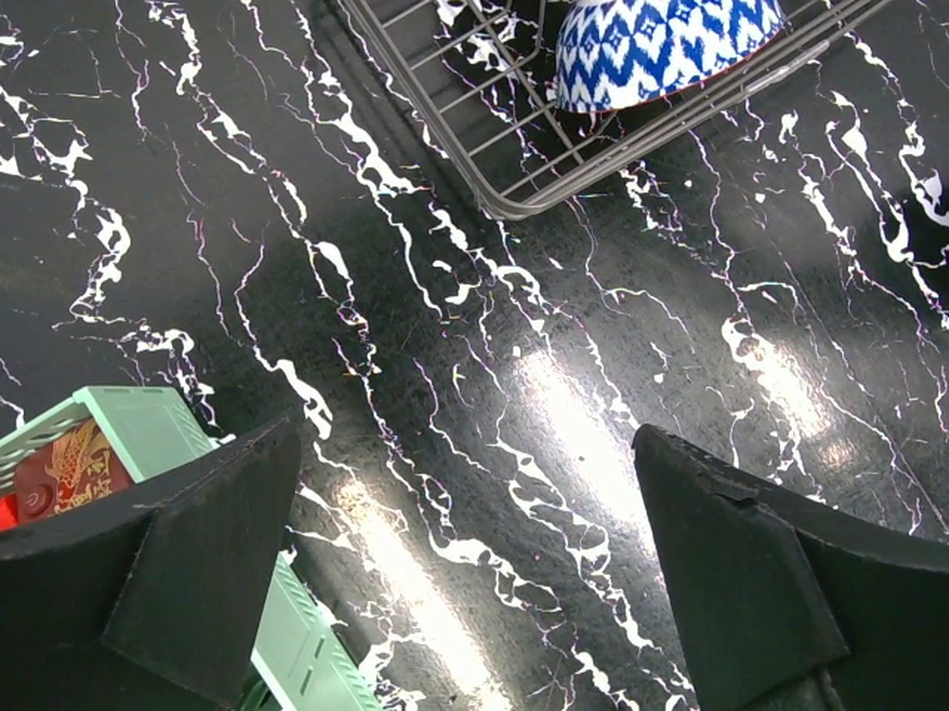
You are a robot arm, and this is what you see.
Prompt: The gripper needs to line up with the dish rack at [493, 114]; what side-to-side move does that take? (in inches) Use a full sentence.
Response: The off-center distance of the dish rack at [493, 114] from the gripper centerline is 0.4 in right.

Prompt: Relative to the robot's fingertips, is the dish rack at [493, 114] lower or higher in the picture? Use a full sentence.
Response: In the picture, the dish rack at [493, 114] appears higher than the robot's fingertips.

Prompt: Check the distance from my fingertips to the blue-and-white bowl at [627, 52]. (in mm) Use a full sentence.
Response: Measured at the fingertips, my distance to the blue-and-white bowl at [627, 52] is 212 mm.

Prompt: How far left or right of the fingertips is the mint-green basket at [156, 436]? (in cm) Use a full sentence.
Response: The lateral shift required before the jaws line up with the mint-green basket at [156, 436] is 15.1 cm left.

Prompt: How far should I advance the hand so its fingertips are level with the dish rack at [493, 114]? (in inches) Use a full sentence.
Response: In the pointing direction, the distance still to close between the jaws and the dish rack at [493, 114] is 10.5 in.

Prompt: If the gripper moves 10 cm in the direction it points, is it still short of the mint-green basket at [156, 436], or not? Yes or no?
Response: no

